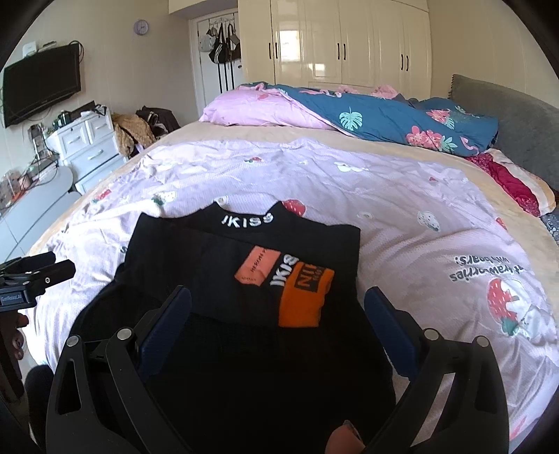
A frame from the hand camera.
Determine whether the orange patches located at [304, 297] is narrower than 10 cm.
Yes
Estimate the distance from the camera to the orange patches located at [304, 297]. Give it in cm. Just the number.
24
